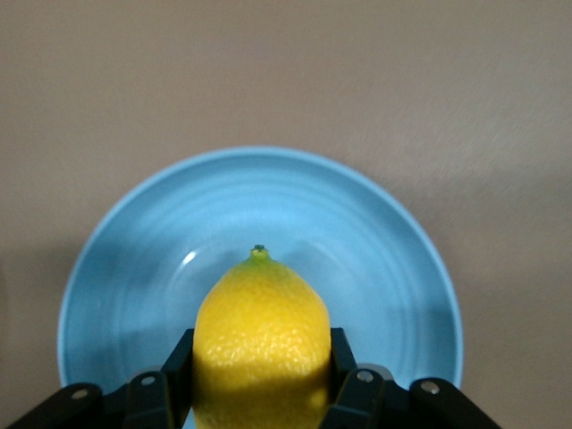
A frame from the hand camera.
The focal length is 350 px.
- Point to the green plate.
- I can't tell, because I don't see any green plate.
- Is the surface at [154, 207] out past 20cm from the camera?
- No
- The surface at [107, 193] or the yellow lemon: which one is farther away from the camera? Answer in a sentence.
- The surface at [107, 193] is the more distant one.
- Where in the image can you see the blue plate?
- [366, 251]
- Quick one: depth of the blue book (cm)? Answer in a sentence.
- The camera can't see the blue book from here.
